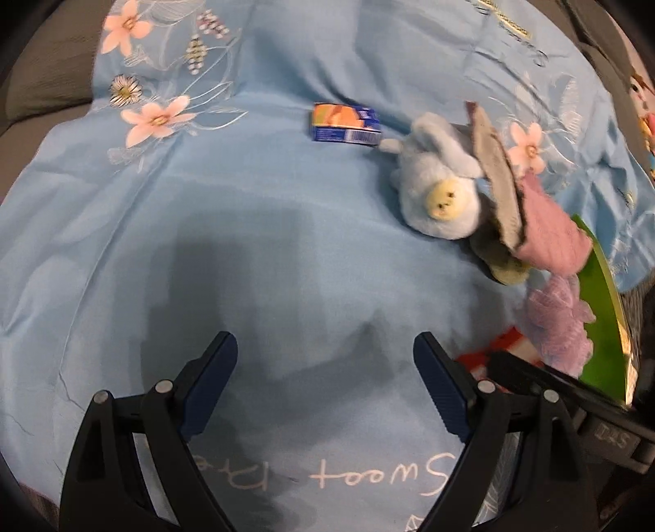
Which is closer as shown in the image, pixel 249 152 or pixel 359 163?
pixel 249 152

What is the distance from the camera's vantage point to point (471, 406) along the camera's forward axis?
0.063 m

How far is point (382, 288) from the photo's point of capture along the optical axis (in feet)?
0.537

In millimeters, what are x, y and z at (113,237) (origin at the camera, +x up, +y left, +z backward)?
(21, 148, -125)

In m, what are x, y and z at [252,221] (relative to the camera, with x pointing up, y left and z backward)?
(0.032, 0.051, -0.165)

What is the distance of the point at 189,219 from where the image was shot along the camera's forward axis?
0.151 metres

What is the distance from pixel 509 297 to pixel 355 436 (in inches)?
7.41

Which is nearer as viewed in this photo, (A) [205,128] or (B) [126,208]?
(B) [126,208]

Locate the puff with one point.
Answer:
(561, 323)

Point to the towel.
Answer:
(545, 242)

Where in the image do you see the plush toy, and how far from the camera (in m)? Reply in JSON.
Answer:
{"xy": [438, 192], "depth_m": 0.147}

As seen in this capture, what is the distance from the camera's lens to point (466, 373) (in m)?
0.079

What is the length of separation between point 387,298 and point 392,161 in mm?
168

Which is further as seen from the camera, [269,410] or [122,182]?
[122,182]

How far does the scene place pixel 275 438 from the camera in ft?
0.340

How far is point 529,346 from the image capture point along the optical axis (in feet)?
0.426

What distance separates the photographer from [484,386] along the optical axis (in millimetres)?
68

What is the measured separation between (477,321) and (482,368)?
0.152 feet

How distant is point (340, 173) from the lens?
215 mm

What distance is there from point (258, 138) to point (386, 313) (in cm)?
19.5

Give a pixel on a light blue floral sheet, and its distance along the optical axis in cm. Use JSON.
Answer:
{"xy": [246, 229], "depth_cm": 16.0}
